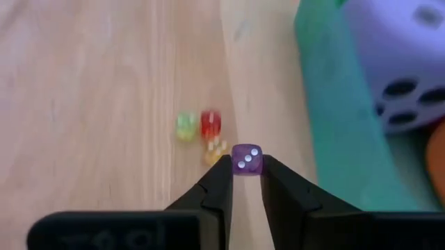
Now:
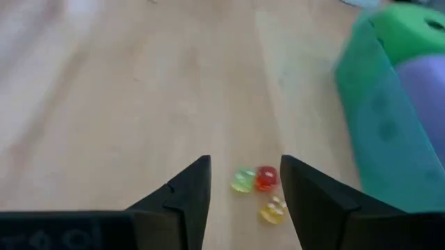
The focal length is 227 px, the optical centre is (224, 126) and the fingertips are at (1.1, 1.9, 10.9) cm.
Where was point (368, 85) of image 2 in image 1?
[318, 28]
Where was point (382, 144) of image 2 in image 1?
[326, 83]
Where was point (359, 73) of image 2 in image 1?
[311, 18]
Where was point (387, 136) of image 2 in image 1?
[331, 74]
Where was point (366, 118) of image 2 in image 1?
[316, 62]
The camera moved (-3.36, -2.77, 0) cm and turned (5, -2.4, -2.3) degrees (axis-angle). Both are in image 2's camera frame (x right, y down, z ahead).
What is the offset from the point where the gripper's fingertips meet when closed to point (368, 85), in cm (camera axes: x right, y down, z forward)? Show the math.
Same point in image 1: (318, 28)
Lens distortion: small
With the camera's turn undone = (318, 28) rotated by (-5, 2.4, 2.3) degrees = (330, 53)
Parallax in x = 330 − 368 = -38 px
Pixels from centre = 330 − 224 = 106 px
Depth = (focal length × move right − pixels from centre × move ahead) / parallax = (227 × (-3.36) − 106 × 0) / (-38) = (-762.72 − 0) / (-38) = -762.72 / (-38) = 20.1 cm
Right of the camera ≈ 13.0 cm
Down from the camera ≈ -3.7 cm
From the fingertips = (right, down, depth) − fingertips = (13.0, -3.7, 20.1) − (1.1, 1.9, 10.9) = (11.9, -5.6, 9.2) cm
Is that point where the fingertips would close? no
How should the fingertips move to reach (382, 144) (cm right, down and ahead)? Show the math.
Same point in image 1: (326, 83)
Lens distortion: small
With the camera's turn undone = (326, 83) rotated by (-5, 2.4, 2.3) degrees = (338, 107)
Parallax in x = 338 − 382 = -44 px
Pixels from centre = 338 − 224 = 114 px
Depth = (focal length × move right − pixels from centre × move ahead) / parallax = (227 × (-3.36) − 114 × 0) / (-44) = (-762.72 − 0) / (-44) = -762.72 / (-44) = 17.3 cm
Right of the camera ≈ 12.2 cm
Down from the camera ≈ 1.3 cm
From the fingertips = (right, down, depth) − fingertips = (12.2, 1.3, 17.3) − (1.1, 1.9, 10.9) = (11.1, -0.6, 6.4) cm
Is that point where the fingertips would close? no
